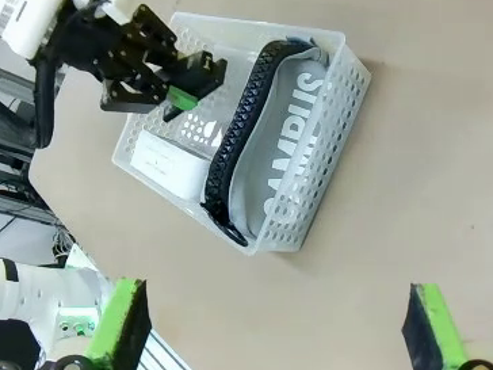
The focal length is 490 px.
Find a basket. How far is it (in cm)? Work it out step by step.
Pixel: (340, 122)
Opposite edges: (199, 220), (281, 25)
Size in pixels = √((281 − 199)² + (220 − 25)²) = 212 px
Real size ≈ 21.4 cm
Depth = focal length × real size / size in pixels = 490 × 21.4 / 212 = 49.5 cm
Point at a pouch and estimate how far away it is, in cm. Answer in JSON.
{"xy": [287, 138], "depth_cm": 45.1}
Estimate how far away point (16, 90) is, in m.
2.215
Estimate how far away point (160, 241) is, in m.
0.624
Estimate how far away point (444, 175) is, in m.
0.398
